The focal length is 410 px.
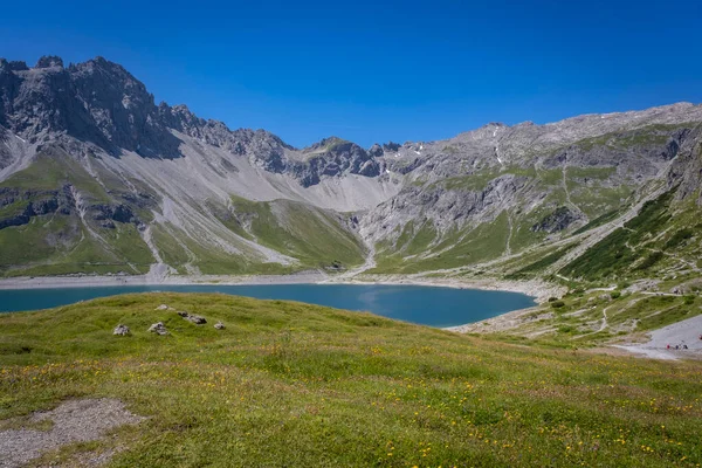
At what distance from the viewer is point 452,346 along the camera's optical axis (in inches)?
1401

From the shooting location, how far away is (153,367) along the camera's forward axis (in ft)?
74.4

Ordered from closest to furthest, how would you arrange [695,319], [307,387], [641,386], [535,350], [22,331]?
[307,387] < [641,386] < [22,331] < [535,350] < [695,319]

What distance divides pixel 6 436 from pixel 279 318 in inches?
1282

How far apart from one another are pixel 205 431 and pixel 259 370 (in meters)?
9.84

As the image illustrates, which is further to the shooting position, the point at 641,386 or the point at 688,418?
the point at 641,386

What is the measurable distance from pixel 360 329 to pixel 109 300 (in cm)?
2978

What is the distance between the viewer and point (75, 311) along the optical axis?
3978 centimetres

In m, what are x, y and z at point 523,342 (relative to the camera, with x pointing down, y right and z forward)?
(14.66, 23.38, 54.94)

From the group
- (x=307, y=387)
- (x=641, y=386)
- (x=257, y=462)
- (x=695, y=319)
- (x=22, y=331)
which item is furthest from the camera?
(x=695, y=319)

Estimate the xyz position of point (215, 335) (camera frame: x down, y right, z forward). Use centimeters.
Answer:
(919, -1227, 3681)

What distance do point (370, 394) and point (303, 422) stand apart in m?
5.89

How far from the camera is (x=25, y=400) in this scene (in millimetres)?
16578

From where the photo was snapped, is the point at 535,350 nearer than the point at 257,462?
No

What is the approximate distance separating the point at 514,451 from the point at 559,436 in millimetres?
2876

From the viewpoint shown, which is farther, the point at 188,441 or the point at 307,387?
the point at 307,387

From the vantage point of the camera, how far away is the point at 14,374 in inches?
756

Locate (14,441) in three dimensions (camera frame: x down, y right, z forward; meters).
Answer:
(6.91, -11.19, 13.49)

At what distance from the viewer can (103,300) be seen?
4841cm

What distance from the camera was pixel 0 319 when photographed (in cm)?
3881

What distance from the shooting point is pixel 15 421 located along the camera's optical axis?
585 inches

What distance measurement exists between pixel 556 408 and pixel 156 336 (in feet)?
98.7

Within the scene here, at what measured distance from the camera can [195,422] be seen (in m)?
15.0
